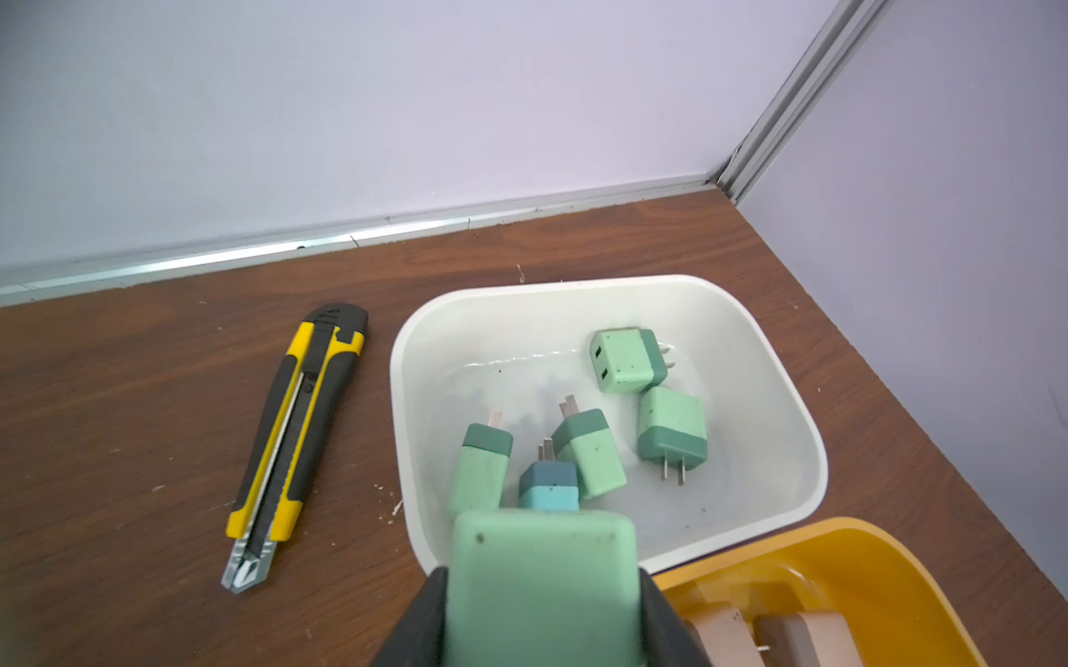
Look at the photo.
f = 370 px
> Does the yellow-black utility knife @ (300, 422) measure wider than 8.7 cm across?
no
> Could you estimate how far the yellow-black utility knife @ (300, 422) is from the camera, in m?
It's roughly 0.22 m from the lens.
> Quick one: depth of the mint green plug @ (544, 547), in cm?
Around 7 cm.
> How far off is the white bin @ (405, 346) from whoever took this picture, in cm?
That's 20 cm.
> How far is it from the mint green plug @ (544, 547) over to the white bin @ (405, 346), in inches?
My estimate is 6 in.
